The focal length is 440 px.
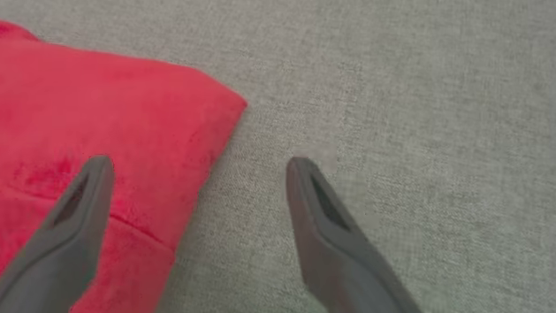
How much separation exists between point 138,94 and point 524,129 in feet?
0.50

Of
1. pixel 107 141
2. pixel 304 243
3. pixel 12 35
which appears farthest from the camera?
pixel 12 35

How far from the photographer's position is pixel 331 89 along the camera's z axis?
202mm

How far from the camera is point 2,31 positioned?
8.09 inches

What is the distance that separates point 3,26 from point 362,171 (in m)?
0.19

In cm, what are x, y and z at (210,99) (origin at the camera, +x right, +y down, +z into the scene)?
(-2.6, -2.3, 16.9)

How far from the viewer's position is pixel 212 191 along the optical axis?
179 millimetres

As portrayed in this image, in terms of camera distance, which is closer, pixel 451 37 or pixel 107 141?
pixel 107 141

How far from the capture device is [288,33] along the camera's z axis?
22.2 cm

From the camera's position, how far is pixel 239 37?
221 millimetres

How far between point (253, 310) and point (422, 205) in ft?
0.24

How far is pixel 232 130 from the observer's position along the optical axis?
0.18 m

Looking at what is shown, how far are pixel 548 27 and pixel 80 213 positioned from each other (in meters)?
0.22

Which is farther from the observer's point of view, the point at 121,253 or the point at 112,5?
the point at 112,5

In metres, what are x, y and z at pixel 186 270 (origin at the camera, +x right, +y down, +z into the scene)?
(-0.034, 0.043, 0.165)

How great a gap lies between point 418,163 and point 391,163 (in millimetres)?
10

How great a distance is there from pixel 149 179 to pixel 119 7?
0.14 m

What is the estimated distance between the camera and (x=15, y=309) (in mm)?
63

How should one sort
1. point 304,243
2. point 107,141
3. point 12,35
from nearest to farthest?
point 304,243 → point 107,141 → point 12,35

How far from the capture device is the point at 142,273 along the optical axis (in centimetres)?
13.7

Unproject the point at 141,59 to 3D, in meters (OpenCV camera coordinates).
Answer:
(-0.056, -0.040, 0.173)

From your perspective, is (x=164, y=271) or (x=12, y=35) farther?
(x=12, y=35)

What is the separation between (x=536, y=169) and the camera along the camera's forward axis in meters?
0.18
